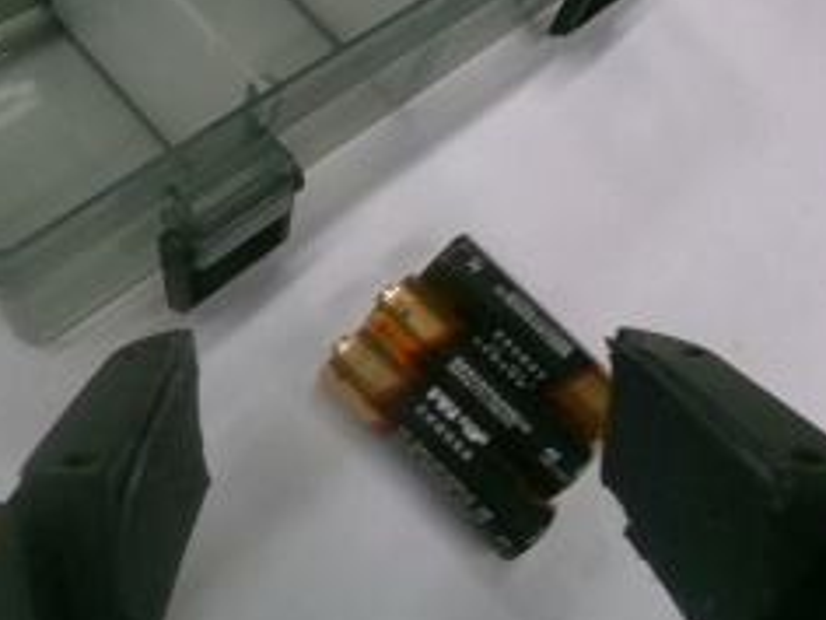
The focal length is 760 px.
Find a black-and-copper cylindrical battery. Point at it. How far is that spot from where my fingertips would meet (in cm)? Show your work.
Where the fingertips would meet: pixel (394, 387), depth ≈ 11.4 cm
Black-and-copper cylindrical battery: pixel (404, 404), depth ≈ 13.8 cm
Forward = object depth − fingertip depth = 13.8 − 11.4 = 2.4 cm
Right of the fingertips ≈ 0.4 cm
Down from the fingertips ≈ 0.5 cm
Distance = √(forward² + right² + down²) = √(2.4² + 0.4² + 0.5²) = 2.5 cm
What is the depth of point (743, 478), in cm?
7.1
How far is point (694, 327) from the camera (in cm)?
17.5
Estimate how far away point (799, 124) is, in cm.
20.6
